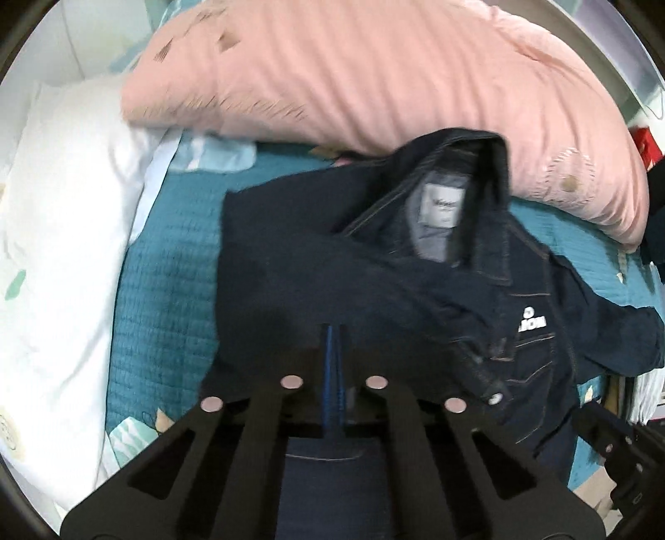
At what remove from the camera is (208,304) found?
0.749 ft

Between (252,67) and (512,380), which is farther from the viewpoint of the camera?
(512,380)

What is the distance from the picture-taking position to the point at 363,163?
26.5cm

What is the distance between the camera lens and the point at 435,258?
26.7 centimetres

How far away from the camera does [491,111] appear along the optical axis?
19.1cm

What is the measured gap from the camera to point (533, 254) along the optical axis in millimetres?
286

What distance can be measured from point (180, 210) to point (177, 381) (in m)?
0.193

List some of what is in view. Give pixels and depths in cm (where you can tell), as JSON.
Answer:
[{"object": "white pillow", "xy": [62, 249]}, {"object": "dark denim jacket", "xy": [374, 291]}, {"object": "teal quilt", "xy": [166, 291], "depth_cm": 22.8}, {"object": "large pink pillow", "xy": [374, 75], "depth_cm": 18.2}]

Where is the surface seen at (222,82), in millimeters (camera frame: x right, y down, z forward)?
(-105, -180, 178)

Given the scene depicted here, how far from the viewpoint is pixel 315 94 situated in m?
0.194

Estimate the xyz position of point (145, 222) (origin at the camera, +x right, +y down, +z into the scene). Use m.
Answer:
(-0.231, -0.059, 0.251)

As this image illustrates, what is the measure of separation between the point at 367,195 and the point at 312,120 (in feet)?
0.317

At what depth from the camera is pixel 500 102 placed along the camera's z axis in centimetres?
18.5

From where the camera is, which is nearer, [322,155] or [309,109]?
[309,109]

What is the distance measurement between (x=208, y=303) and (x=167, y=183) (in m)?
0.180

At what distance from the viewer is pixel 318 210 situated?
25.8 cm

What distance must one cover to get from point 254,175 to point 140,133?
16.9cm
